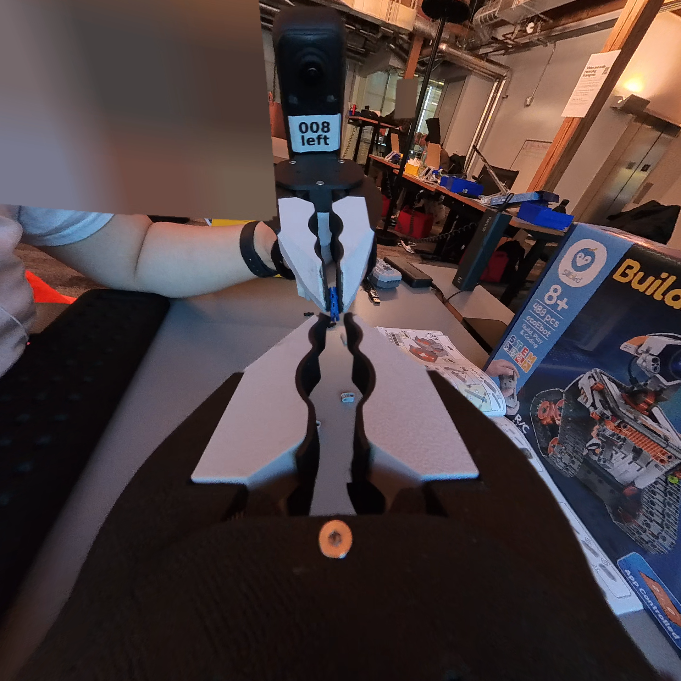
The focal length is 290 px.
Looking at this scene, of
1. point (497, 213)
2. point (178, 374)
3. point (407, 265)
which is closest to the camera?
point (178, 374)

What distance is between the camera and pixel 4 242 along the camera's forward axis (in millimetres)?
231

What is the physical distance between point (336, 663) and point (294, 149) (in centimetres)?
28.2

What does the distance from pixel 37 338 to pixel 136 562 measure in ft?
1.190

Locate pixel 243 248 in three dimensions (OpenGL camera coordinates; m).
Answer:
(-0.112, 0.106, -0.329)

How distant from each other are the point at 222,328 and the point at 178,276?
84mm

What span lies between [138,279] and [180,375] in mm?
156

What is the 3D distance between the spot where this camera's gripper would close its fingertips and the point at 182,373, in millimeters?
245

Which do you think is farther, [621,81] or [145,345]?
[621,81]

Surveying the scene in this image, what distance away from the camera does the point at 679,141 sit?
4898 mm

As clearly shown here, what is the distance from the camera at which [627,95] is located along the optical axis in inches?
169.12

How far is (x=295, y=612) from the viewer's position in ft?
0.138

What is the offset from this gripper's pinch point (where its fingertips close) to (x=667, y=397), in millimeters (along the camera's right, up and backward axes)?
(246, -56, -60)

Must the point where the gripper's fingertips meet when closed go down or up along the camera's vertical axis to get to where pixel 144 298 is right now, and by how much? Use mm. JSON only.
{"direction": "up", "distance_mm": 42}

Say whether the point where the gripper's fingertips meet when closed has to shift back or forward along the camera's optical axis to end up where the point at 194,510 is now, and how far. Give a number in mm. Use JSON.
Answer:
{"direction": "back", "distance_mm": 95}

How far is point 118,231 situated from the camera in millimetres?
332

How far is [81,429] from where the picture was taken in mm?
231

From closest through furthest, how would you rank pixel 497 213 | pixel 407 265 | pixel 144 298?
pixel 144 298
pixel 497 213
pixel 407 265

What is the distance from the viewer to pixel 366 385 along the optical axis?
104 mm

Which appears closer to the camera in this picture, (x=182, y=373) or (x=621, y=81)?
(x=182, y=373)

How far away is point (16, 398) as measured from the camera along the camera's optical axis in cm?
23.5

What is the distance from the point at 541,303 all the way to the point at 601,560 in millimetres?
243

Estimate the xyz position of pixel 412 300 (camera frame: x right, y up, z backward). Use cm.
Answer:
(15.0, 8.2, -59.4)

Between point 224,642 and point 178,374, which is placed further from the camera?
point 178,374

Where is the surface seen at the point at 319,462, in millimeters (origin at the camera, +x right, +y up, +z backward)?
(-20, -114, -267)

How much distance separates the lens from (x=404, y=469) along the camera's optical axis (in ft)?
0.215

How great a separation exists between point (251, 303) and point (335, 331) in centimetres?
14.3
